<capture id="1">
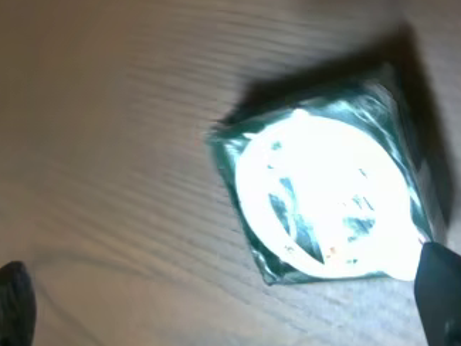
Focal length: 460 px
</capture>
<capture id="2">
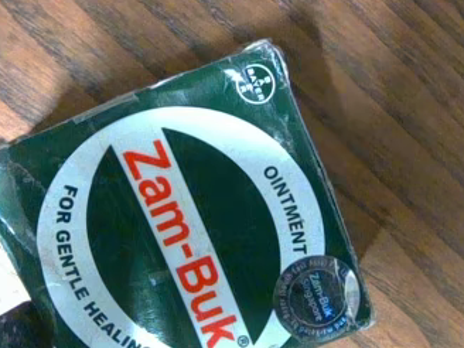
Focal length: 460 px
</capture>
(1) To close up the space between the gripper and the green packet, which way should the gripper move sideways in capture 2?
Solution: left
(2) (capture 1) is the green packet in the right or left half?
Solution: right
